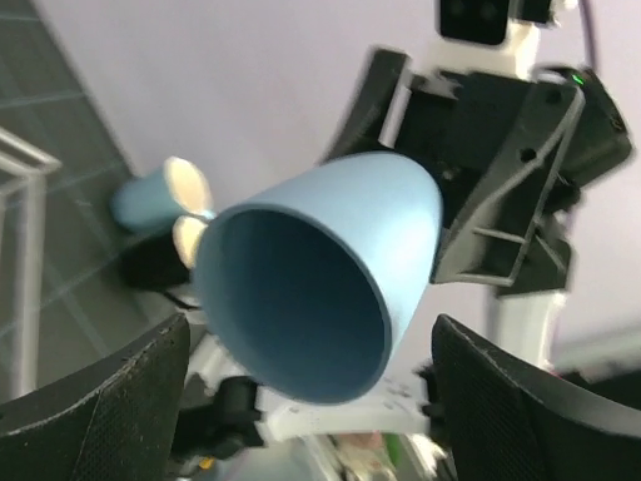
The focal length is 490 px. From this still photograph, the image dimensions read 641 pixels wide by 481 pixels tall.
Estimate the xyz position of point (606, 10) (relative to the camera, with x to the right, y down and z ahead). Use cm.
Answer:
(36.3, -29.1, 63.1)

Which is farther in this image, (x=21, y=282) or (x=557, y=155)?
(x=21, y=282)

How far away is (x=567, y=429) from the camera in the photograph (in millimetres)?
66

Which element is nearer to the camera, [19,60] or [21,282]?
[21,282]

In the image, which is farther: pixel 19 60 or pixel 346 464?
pixel 346 464

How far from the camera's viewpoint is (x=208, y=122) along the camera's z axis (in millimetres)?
785

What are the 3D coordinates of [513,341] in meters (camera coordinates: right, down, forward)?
(0.172, 0.090, 0.432)

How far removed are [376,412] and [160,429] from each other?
1.502ft

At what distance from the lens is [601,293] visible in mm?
777

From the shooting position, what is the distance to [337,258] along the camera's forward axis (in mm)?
216

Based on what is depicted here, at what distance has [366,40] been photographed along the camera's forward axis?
2.287 ft

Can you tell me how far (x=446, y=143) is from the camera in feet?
0.90

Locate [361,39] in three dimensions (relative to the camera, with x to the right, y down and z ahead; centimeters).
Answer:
(5.7, -28.0, 69.7)

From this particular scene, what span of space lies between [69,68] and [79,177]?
0.18 meters

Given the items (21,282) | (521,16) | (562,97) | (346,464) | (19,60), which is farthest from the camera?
(346,464)

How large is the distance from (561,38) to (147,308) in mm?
665

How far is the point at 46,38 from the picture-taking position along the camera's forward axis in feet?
2.26

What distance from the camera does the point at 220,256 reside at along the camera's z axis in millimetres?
175

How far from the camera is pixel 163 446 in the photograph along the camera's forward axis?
0.380 ft

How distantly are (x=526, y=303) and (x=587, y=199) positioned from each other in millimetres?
412

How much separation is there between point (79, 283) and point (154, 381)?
0.54m

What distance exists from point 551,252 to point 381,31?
458 mm

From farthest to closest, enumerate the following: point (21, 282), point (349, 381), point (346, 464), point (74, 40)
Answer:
point (346, 464)
point (74, 40)
point (21, 282)
point (349, 381)
